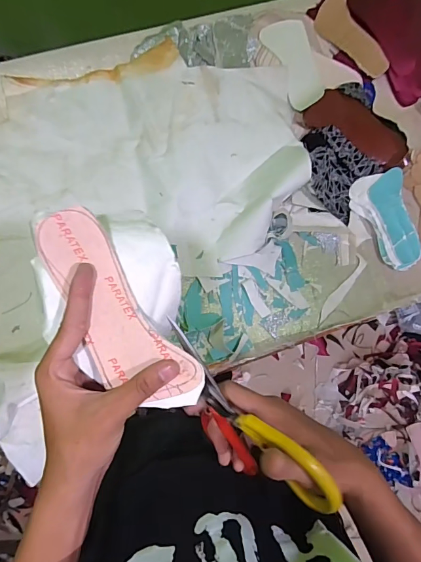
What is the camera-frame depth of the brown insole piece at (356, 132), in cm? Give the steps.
Opposite edges: (313, 103), (408, 152)
True span parallel to the image plane ≈ 18.9 cm
Span in pixels = √((408 - 313)² + (152 - 103)²) = 107 px
Focal length ≈ 390 px
Depth = focal length × true span / span in pixels = 390 × 18.9 / 107 = 68.9 cm
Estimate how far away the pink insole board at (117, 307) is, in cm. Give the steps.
Opposite edges: (41, 219), (174, 408)
True span parallel to the image plane ≈ 17.5 cm
Span in pixels = √((174 - 41)² + (408 - 219)²) = 231 px
Depth = focal length × true span / span in pixels = 390 × 17.5 / 231 = 29.5 cm
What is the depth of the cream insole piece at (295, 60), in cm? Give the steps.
Opposite edges: (276, 22), (315, 103)
True span parallel to the image plane ≈ 15.7 cm
Span in pixels = √((315 - 276)² + (103 - 22)²) = 90 px
Depth = focal length × true span / span in pixels = 390 × 15.7 / 90 = 68.0 cm
